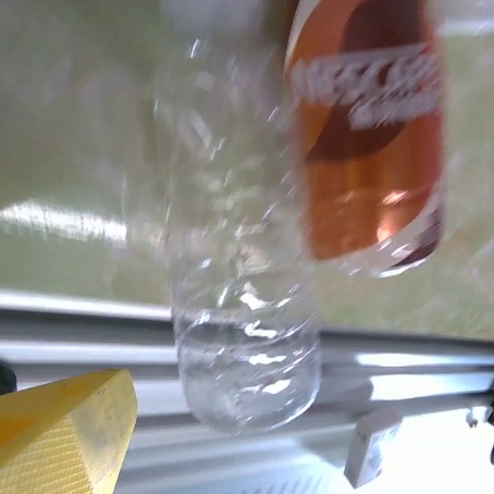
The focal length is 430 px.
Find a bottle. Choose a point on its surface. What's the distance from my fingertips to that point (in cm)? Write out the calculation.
Where the fingertips would meet: pixel (315, 366), depth ≈ 9.5 cm
Bottle: pixel (361, 56), depth ≈ 12.9 cm
Ahead = object depth - fingertip depth = 12.9 - 9.5 = 3.4 cm
Right of the fingertips ≈ 1.5 cm
Down from the fingertips ≈ -8.3 cm
Distance = √(ahead² + right² + down²) = √(3.4² + 1.5² + (-8.3)²) = 9.1 cm
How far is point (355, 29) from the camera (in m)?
0.127
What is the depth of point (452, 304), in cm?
30.9
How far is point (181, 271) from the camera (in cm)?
18.0
